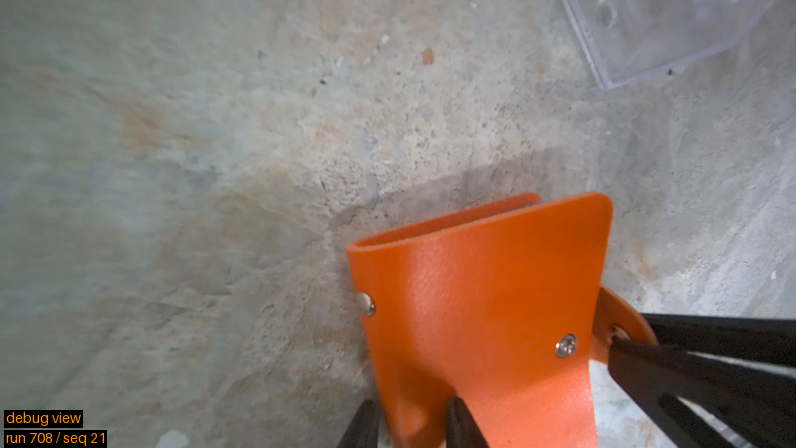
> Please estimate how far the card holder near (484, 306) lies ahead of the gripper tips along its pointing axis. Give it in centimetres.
Approximately 0.6 cm.
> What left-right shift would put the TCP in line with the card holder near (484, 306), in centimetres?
2.2 cm right.
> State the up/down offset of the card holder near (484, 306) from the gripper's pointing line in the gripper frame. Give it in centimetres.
3.5 cm up.
